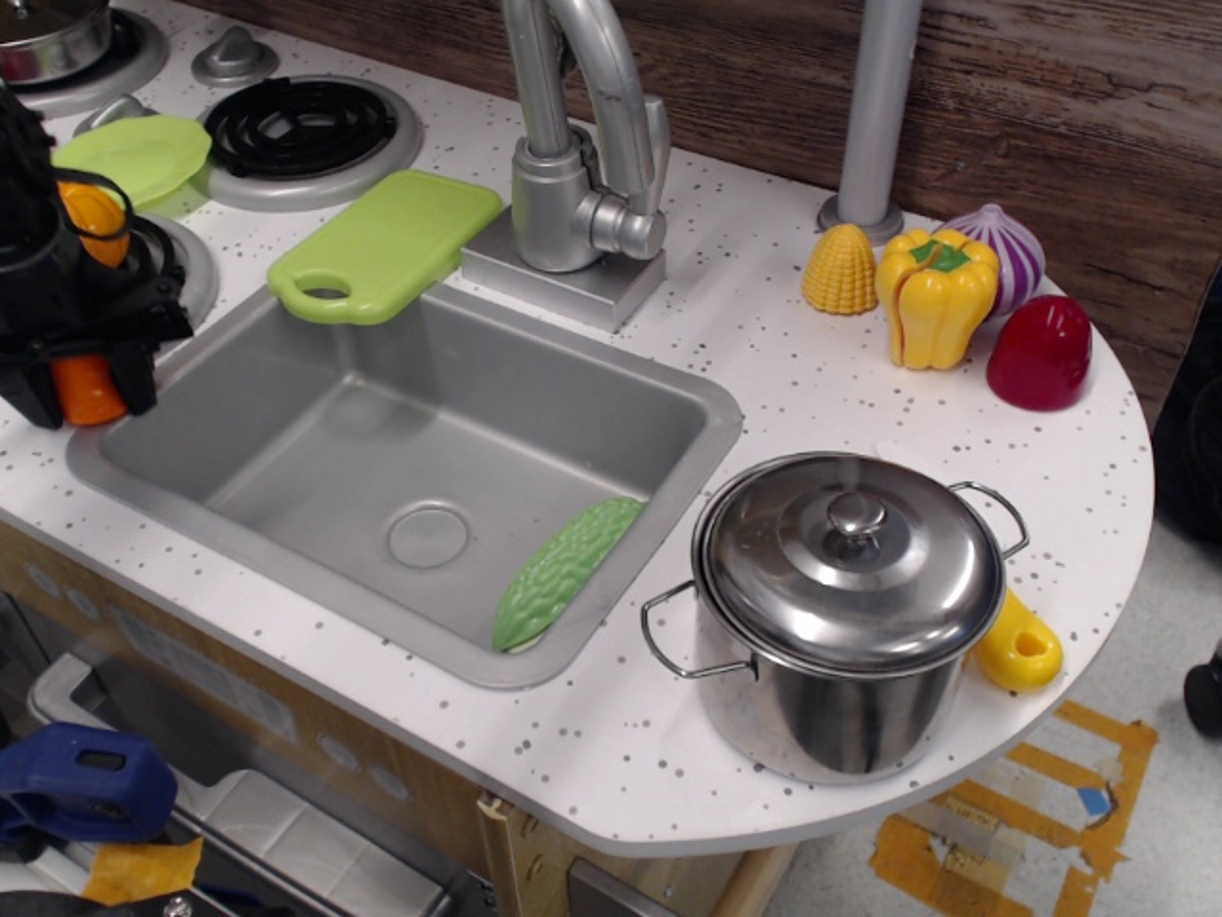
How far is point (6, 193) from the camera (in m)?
0.406
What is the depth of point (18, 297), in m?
0.448
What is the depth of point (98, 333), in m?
0.488
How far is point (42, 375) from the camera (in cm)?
50.9
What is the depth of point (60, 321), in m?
0.465
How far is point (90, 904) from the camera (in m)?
0.267
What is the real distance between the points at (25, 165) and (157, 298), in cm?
8.5
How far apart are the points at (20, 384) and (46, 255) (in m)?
0.081
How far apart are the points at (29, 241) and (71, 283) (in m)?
0.032
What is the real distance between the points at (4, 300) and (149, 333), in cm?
5.9
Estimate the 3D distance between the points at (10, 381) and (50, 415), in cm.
3.1
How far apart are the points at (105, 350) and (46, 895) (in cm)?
28.2
